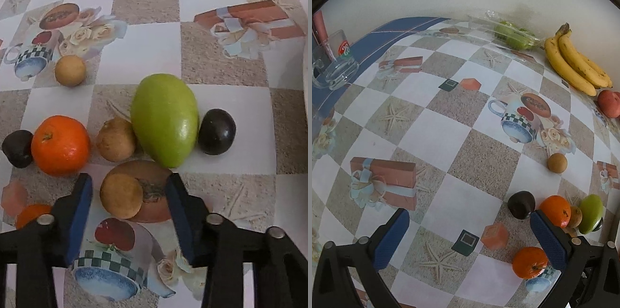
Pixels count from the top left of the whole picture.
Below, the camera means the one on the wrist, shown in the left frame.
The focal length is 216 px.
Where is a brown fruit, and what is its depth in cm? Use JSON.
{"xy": [121, 195], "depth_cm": 11.6}
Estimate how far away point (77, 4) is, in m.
0.212
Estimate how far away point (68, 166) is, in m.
0.125
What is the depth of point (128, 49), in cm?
17.2
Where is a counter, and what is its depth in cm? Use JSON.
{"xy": [149, 2], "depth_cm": 18.3}
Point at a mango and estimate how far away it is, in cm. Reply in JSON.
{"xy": [165, 120], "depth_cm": 11.1}
